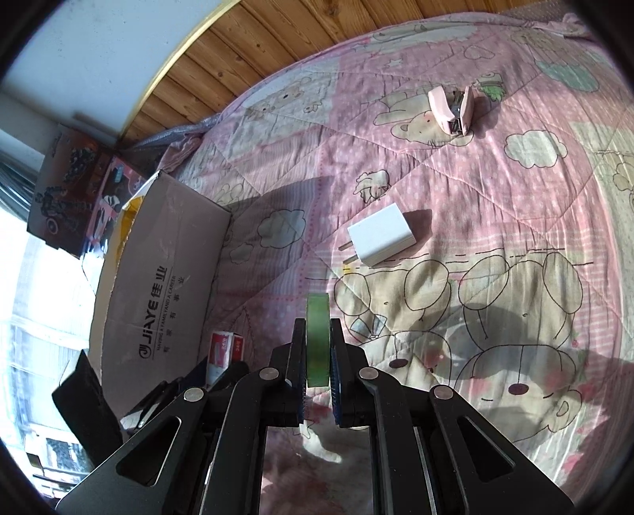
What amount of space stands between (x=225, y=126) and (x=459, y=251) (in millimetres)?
558

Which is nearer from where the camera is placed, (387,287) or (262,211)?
(387,287)

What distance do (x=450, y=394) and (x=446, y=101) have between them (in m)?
0.228

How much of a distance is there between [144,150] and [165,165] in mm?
236

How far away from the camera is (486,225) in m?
0.140

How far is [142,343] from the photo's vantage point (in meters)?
0.200

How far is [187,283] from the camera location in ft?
0.845

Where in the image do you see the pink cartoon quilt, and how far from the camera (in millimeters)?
(476, 297), 131 millimeters

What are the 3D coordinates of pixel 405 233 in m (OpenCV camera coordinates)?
(0.062, -0.019, 0.157)

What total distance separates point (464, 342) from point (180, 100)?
753mm

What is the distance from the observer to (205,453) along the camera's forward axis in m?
0.052

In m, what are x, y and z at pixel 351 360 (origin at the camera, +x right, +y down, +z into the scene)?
(0.015, 0.039, 0.090)

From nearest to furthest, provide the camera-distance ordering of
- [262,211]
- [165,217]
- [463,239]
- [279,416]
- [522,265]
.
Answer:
[279,416], [522,265], [463,239], [165,217], [262,211]

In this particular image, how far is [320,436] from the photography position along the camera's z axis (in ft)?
0.505

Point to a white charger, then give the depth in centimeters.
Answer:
(380, 240), 16.5 centimeters

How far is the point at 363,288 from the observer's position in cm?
18.0

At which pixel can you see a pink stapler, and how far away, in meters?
(452, 105), 0.160 meters

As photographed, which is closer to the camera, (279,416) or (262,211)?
(279,416)

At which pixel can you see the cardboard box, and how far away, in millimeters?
(159, 277), 226 millimeters

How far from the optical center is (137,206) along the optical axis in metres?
0.329

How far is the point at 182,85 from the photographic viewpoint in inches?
16.96
